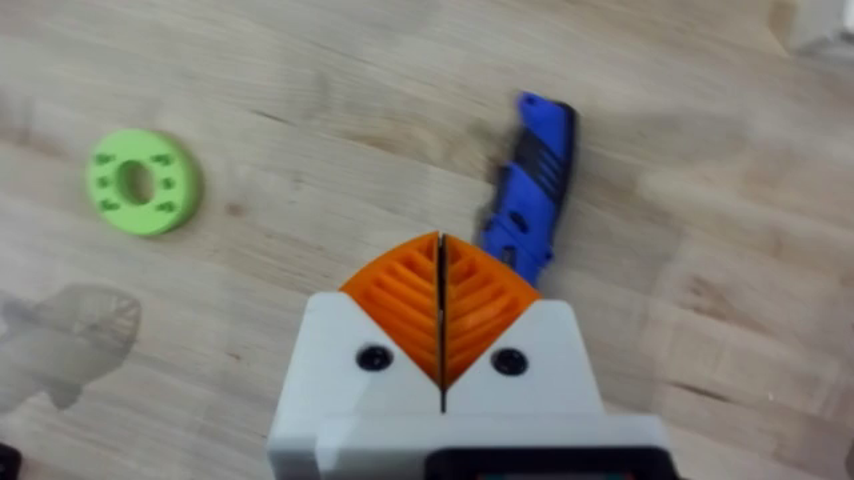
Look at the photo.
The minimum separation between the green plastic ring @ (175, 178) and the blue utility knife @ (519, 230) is 23.5 centimetres.
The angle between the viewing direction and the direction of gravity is 11 degrees.
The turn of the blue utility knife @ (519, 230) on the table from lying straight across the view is 75 degrees.
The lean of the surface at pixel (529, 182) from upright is 82 degrees.
